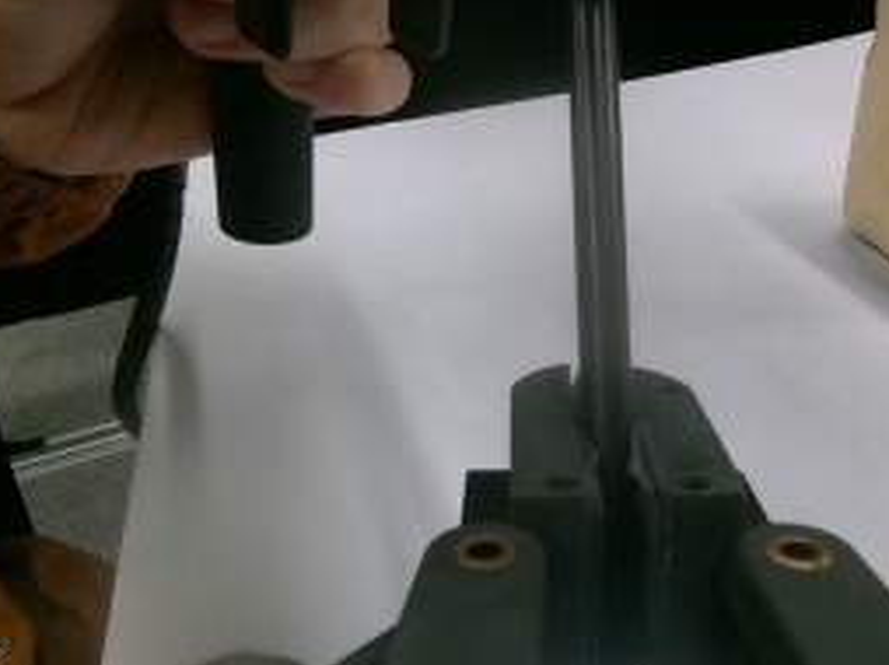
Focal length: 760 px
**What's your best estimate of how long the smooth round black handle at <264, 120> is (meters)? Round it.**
0.05 metres

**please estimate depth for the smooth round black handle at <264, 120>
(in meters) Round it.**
0.20 metres

